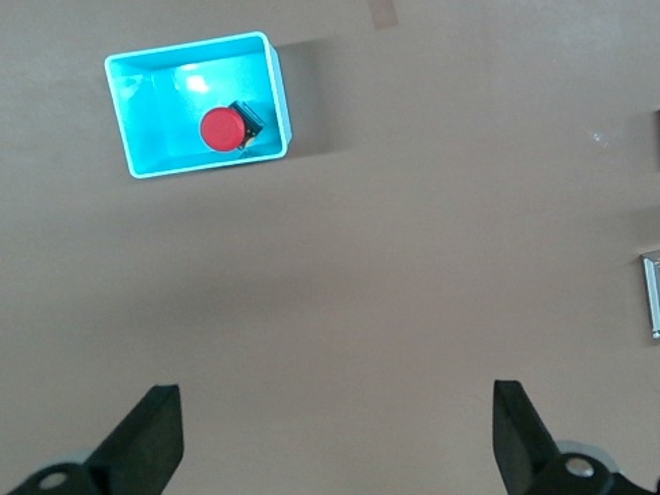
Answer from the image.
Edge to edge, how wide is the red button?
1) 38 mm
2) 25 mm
1

